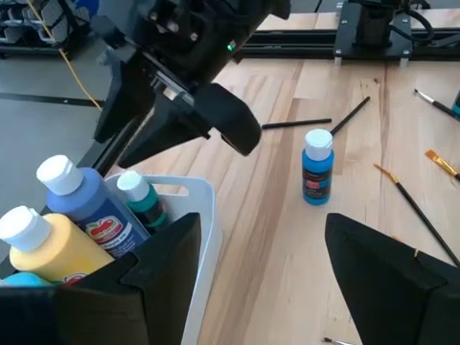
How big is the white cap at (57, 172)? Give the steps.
True size ≈ 3.3 cm
Edge pixels: (45, 161), (75, 190)
Apparent size = √((75 − 45)² + (190 − 161)²) = 42 px
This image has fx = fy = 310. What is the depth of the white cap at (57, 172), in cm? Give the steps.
Distance = focal length × true size / apparent size = 310 × 3.3 / 42 = 24.4 cm
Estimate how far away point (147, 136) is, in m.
0.250
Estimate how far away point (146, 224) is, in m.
0.348
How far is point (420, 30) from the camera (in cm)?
54.4
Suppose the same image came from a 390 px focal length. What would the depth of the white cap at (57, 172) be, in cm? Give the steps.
Distance = focal length × true size / apparent size = 390 × 3.3 / 42 = 30.6 cm
